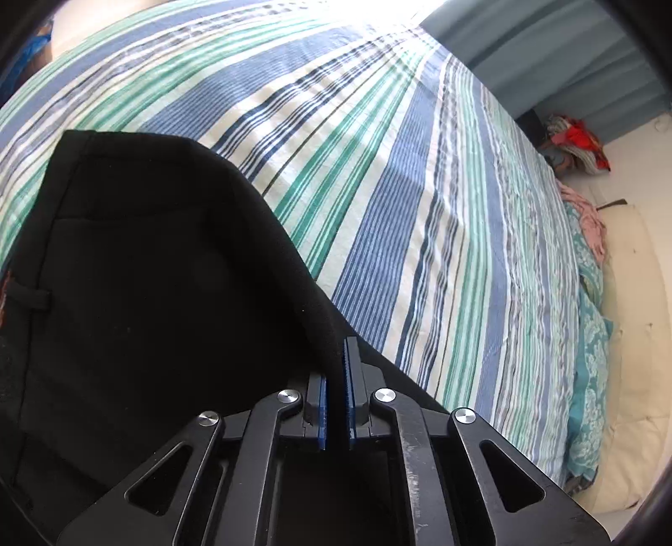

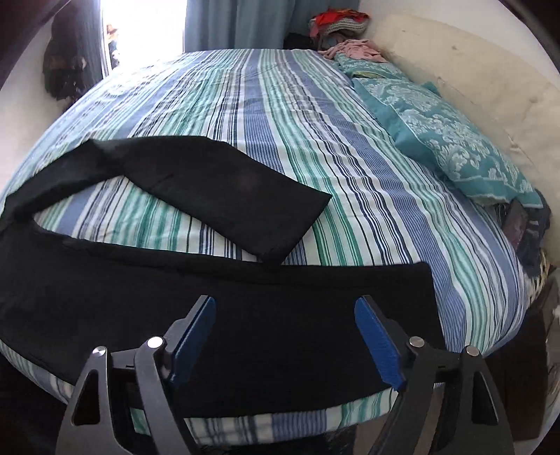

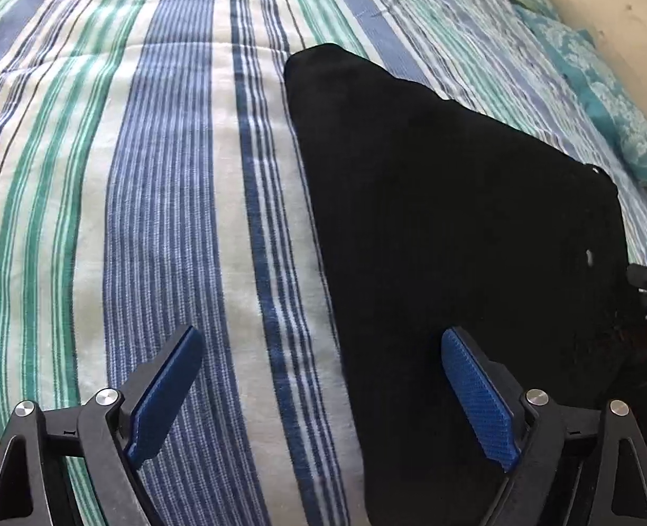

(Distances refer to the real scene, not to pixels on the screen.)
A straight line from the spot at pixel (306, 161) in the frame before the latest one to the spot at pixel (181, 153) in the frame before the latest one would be 0.203 m long.
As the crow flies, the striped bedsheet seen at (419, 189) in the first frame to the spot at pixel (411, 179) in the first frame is 0.014 m.
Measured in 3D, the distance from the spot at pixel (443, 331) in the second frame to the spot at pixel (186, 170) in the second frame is 0.404 m.
